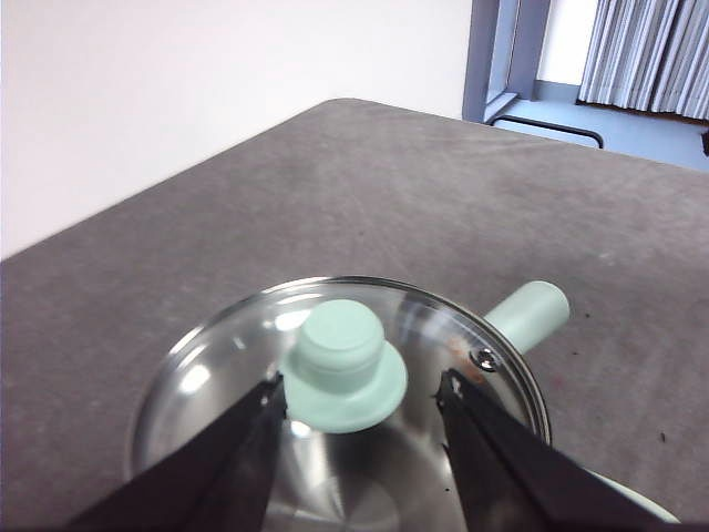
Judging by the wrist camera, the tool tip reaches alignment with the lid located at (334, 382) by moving down.
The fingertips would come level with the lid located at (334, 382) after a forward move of 3.5 centimeters.
